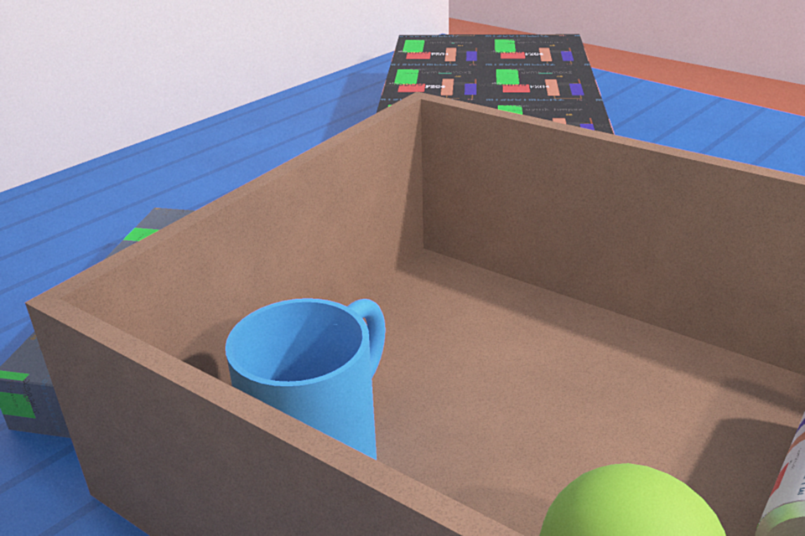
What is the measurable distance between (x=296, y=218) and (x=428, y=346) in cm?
11.6

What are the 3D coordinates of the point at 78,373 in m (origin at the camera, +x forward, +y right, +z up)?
(0.348, -0.140, -0.046)

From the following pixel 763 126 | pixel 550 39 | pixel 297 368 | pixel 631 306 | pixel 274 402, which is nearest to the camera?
pixel 274 402

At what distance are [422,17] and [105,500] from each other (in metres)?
0.790

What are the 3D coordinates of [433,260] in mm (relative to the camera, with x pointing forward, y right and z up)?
(588, 23, 6)

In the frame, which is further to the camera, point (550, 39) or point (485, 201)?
point (550, 39)

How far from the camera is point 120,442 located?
1.171ft

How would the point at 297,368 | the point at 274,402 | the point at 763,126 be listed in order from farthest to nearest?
the point at 763,126 > the point at 297,368 > the point at 274,402

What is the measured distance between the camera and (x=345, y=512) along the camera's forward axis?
27.1 cm

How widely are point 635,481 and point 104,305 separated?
0.798ft

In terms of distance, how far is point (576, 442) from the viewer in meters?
0.429

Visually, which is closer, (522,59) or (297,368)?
(297,368)

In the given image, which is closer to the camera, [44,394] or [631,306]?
[44,394]

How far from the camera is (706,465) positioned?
0.413 metres

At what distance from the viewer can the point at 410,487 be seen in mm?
254

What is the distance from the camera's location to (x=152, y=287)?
391 mm

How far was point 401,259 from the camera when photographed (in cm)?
58.0

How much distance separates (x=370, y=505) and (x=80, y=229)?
1.551 feet

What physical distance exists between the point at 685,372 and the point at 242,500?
0.282 metres

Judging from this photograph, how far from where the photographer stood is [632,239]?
1.622ft

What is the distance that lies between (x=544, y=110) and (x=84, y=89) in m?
0.414

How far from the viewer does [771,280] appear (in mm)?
454

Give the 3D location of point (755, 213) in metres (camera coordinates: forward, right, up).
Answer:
(0.442, 0.193, 0.030)
